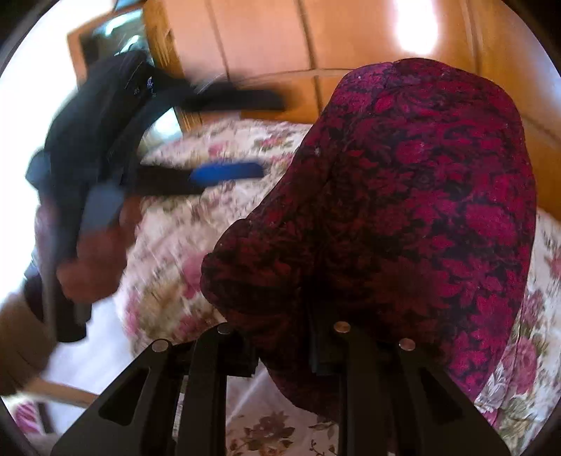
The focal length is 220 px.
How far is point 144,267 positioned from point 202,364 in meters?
0.239

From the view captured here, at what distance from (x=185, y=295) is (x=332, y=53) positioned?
0.567 m

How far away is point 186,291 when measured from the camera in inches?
8.12

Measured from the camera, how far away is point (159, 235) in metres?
0.279

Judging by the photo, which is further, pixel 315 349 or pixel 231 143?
pixel 231 143

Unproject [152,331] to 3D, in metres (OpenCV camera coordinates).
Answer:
(-0.131, 0.102, 0.176)

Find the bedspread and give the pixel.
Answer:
(196, 200)

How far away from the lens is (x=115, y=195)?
0.332 feet

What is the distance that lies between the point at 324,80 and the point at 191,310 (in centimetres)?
56.9

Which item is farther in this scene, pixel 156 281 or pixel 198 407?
pixel 156 281

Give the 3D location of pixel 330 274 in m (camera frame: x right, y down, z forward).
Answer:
(0.024, 0.020, 0.100)

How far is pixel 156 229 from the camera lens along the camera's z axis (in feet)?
0.961

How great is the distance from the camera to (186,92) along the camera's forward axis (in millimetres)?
78

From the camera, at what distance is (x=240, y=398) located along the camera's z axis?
0.405 ft

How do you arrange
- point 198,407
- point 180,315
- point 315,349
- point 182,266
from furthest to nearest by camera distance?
1. point 182,266
2. point 180,315
3. point 315,349
4. point 198,407

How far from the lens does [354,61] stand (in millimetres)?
347

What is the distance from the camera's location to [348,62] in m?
0.361

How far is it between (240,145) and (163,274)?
335 mm
